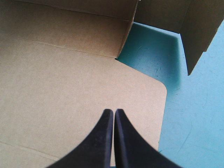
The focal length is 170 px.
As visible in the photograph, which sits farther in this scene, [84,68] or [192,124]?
[84,68]

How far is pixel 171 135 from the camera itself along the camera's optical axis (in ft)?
0.838

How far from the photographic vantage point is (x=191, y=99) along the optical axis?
278mm

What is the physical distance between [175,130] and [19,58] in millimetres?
293

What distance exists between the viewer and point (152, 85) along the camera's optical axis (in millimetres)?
290

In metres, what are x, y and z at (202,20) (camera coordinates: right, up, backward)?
(0.123, 0.075, -0.238)

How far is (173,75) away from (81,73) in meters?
0.160

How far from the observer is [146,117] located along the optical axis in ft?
0.878

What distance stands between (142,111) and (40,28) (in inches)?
10.08

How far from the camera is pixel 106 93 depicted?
0.940 ft

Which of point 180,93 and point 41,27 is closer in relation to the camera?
point 180,93

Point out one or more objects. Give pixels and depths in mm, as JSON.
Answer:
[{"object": "flat lid", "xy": [70, 87], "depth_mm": 293}]

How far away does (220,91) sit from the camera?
11.06 inches

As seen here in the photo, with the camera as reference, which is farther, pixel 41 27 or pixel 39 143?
pixel 41 27

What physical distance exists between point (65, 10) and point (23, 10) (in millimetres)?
91

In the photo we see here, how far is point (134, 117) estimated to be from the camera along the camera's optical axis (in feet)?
0.881

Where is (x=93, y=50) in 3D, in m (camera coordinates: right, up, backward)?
(-0.034, 0.047, -0.324)

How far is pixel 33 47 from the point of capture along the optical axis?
332 mm
